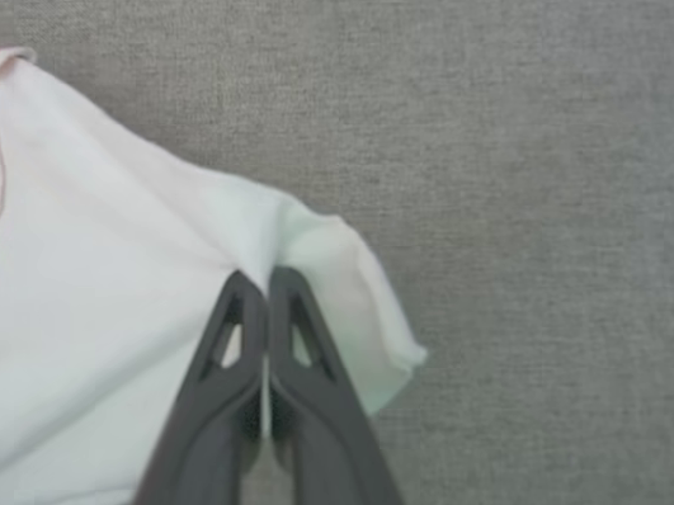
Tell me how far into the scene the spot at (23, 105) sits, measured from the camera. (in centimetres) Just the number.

15.5

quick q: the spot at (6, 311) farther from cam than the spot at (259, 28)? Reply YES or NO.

NO

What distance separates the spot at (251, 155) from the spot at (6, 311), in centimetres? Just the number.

8.1

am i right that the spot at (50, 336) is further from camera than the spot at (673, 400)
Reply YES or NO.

NO

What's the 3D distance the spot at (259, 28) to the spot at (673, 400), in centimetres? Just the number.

16.0

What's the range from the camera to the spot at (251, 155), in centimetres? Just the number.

18.4

